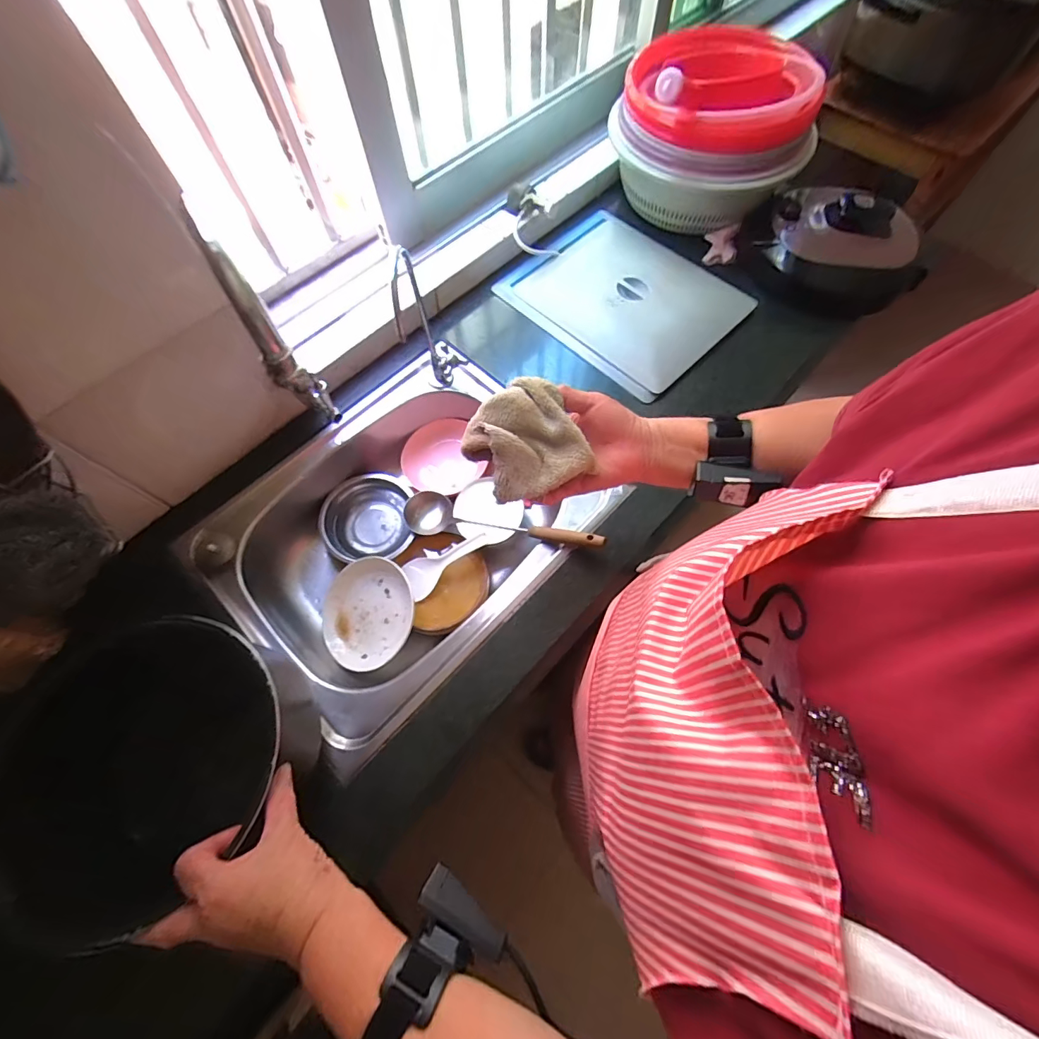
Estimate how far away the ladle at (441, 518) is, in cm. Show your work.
Opposite edges: (405, 521), (604, 538)
Real size ≈ 27.9 cm
Size in the image = √((604 − 405)² + (538 − 521)²) = 200 px
Focal length ≈ 450 px
Depth = focal length × real size / size in the image = 450 × 27.9 / 200 = 62.8 cm
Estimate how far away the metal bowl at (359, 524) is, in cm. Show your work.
Opposite edges: (319, 532), (412, 532)
Real size ≈ 14.6 cm
Size in the image = 412 − 319 = 93 px
Depth = focal length × real size / size in the image = 450 × 14.6 / 93 = 70.6 cm
